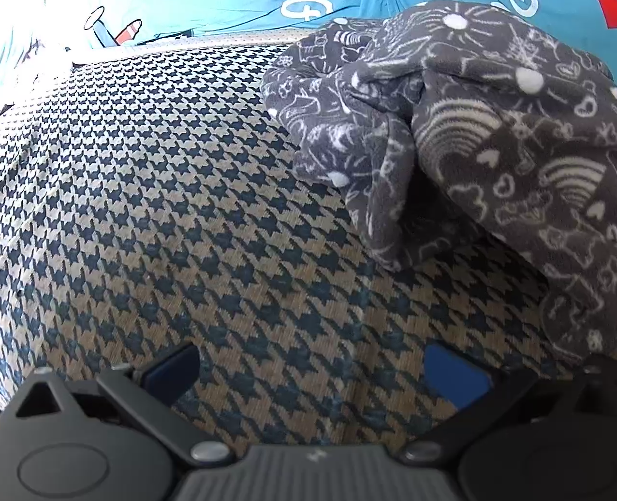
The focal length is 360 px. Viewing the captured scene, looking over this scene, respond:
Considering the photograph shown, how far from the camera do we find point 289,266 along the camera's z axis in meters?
0.22

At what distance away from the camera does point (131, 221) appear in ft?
0.83

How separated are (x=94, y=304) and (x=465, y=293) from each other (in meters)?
0.24

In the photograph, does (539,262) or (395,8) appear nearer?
(539,262)

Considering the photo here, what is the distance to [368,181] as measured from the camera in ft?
0.64

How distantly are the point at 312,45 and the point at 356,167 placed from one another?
23.4 centimetres

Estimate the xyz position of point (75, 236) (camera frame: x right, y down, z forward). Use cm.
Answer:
(-18.8, -1.3, 24.7)

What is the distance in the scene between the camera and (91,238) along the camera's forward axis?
0.24 m

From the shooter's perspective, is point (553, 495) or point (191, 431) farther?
point (191, 431)

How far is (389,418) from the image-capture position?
0.522ft

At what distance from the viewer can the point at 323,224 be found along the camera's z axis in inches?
9.40

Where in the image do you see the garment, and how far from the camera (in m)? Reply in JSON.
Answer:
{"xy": [477, 160], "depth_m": 0.155}

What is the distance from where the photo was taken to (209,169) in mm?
283

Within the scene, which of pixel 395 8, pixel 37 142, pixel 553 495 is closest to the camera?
pixel 553 495

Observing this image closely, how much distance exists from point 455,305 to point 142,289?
0.632 ft

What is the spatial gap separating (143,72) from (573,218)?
1.723 feet

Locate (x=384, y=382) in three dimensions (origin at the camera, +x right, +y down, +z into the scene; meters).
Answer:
(0.038, 0.067, 0.171)

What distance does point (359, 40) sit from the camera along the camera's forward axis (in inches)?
13.38
